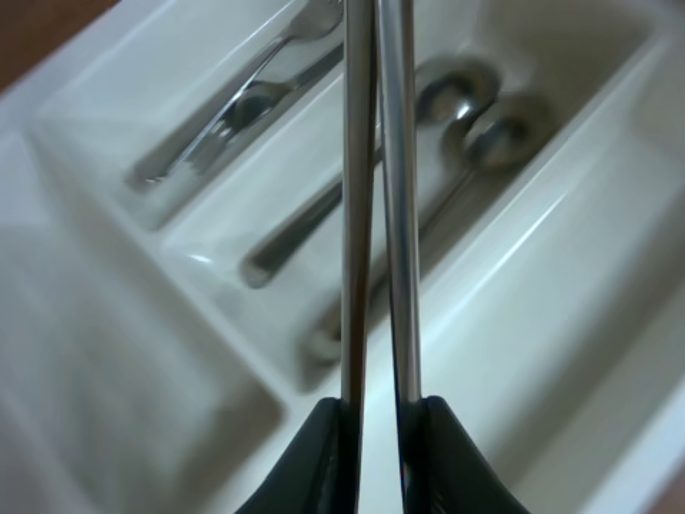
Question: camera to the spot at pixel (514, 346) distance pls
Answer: Its depth is about 21.9 cm.

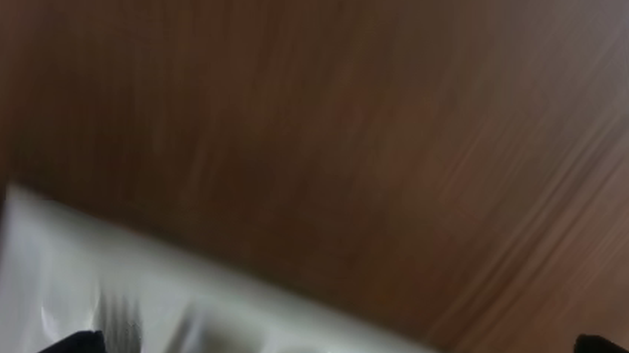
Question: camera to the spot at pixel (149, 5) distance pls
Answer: Its depth is about 21.9 cm.

